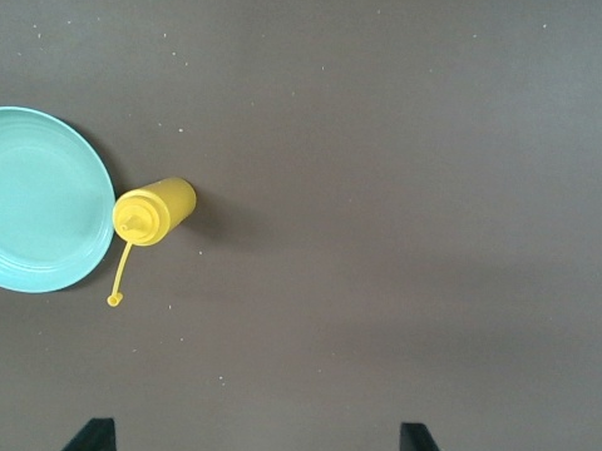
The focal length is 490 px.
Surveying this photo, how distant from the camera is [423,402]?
0.591 m

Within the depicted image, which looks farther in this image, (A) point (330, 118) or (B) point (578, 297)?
(B) point (578, 297)

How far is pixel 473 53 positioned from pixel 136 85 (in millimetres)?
353

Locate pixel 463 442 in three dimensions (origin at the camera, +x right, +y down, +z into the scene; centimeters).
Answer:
(20.7, 27.8, 60.4)

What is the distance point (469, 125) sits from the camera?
0.529m

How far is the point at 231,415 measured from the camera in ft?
1.932

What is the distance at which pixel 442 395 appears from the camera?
0.590 meters

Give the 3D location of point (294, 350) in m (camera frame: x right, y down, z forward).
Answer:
(-0.009, 0.150, 0.574)

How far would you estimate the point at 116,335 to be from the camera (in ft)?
1.856

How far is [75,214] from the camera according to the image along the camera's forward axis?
1.739 ft

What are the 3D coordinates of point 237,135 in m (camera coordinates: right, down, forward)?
(-0.068, -0.095, 0.525)

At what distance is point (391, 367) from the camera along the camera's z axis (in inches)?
22.89

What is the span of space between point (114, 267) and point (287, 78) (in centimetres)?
28.5

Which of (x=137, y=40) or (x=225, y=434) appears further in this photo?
(x=225, y=434)

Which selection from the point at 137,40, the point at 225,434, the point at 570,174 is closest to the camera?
the point at 137,40

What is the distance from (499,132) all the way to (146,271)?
0.421m

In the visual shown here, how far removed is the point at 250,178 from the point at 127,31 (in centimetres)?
19.3

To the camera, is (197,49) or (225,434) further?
(225,434)

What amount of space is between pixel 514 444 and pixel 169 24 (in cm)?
64.3

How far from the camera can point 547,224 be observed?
0.552m

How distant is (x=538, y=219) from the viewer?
1.806ft

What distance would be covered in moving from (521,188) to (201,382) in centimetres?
43.5

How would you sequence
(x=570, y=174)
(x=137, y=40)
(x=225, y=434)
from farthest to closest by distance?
(x=225, y=434), (x=570, y=174), (x=137, y=40)
